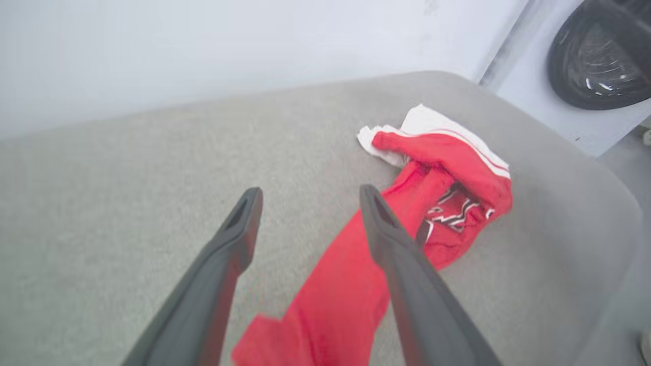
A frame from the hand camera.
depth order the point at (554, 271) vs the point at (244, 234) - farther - The point at (554, 271)
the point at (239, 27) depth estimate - 19 inches
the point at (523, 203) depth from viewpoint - 12 inches
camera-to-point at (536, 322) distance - 9 inches
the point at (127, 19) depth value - 16 inches
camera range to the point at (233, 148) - 12 inches
